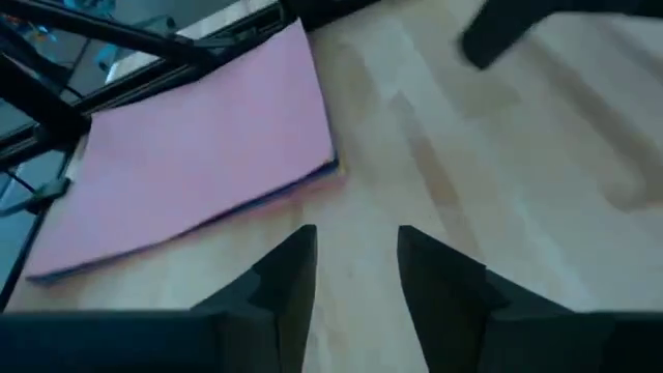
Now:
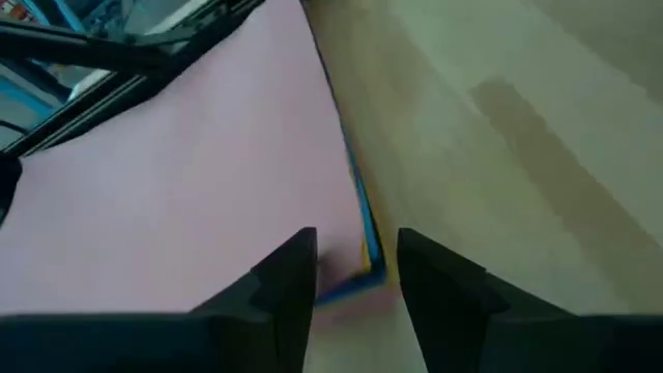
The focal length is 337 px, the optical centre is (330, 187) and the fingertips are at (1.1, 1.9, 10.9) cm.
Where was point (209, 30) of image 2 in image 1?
[243, 43]
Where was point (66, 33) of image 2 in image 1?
[149, 33]
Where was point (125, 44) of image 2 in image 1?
[186, 43]
